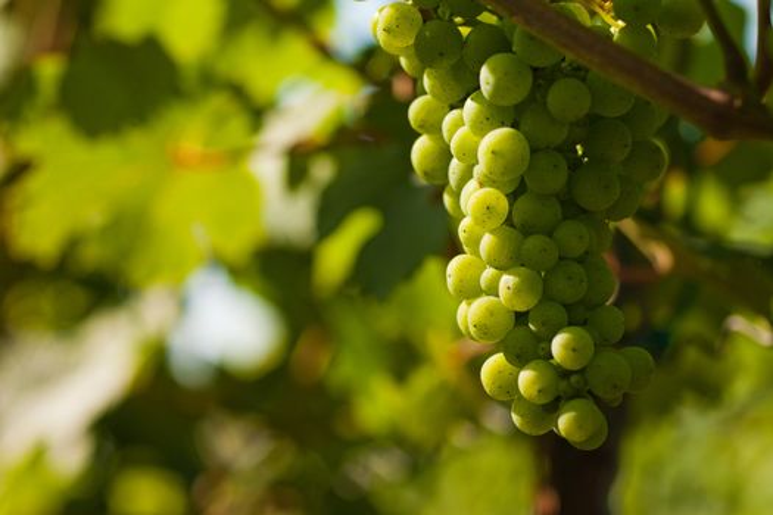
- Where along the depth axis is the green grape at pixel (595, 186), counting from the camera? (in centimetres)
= 53.7
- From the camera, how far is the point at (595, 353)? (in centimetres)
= 51.7
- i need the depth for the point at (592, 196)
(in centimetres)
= 53.7
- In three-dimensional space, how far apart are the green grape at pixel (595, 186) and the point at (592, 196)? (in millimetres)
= 3
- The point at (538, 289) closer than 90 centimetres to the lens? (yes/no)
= yes
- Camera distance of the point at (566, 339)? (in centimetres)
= 51.3
